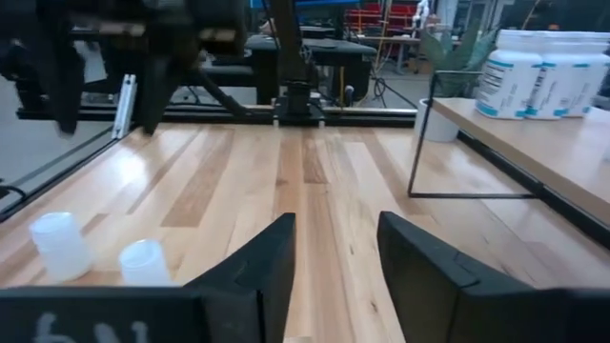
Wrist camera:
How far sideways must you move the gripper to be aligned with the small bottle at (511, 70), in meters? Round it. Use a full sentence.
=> To line the gripper up with the small bottle at (511, 70), it needs to move 0.19 meters right.
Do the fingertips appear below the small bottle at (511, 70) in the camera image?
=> Yes.
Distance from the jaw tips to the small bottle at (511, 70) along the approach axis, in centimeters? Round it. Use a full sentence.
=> Along where the gripper points, the separation between its tips and the small bottle at (511, 70) is 22 centimeters.
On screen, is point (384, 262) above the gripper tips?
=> No.
